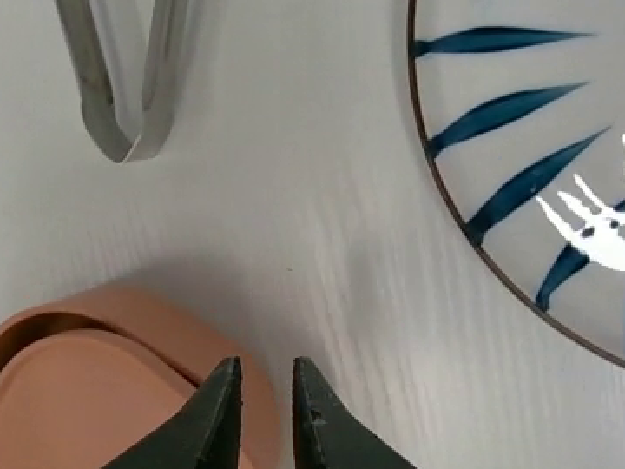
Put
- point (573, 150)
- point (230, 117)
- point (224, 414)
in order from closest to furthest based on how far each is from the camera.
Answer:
point (224, 414) → point (573, 150) → point (230, 117)

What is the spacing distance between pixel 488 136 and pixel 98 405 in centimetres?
14.2

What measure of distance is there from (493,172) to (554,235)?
26 mm

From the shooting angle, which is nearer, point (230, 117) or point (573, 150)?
point (573, 150)

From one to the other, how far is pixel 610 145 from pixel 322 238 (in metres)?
0.090

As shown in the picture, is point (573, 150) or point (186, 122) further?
point (186, 122)

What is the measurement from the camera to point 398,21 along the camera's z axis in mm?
213

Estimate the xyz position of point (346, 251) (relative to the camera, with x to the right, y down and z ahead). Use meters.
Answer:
(0.011, 0.006, 0.226)

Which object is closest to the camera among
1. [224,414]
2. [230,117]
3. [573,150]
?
[224,414]

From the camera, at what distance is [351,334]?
0.229 metres

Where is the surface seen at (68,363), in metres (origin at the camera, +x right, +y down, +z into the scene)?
(-0.074, 0.039, 0.200)

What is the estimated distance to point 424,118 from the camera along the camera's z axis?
0.209m

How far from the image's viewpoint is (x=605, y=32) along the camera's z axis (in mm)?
196

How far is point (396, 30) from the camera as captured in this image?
0.214 meters

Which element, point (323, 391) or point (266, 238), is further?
point (266, 238)

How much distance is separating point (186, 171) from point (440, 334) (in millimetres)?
101

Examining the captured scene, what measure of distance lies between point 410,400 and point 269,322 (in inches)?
2.14

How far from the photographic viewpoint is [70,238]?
0.814 feet

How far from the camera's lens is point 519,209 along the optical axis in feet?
0.673

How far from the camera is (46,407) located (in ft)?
0.668

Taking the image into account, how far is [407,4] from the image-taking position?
0.206 meters

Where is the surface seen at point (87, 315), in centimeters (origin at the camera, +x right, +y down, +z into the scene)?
(-6.9, 2.5, 20.4)
